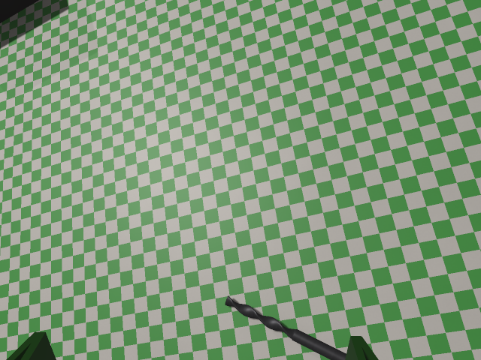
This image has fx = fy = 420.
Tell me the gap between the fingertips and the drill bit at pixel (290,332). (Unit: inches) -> 4.4 in from the fingertips.
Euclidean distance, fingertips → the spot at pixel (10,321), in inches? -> 8.3 in, roughly.
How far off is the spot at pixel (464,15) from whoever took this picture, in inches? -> Estimated at 8.6 in.
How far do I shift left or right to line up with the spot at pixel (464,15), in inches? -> Around 4.9 in to the right.
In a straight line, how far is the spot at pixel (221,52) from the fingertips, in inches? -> Close to 8.1 in.
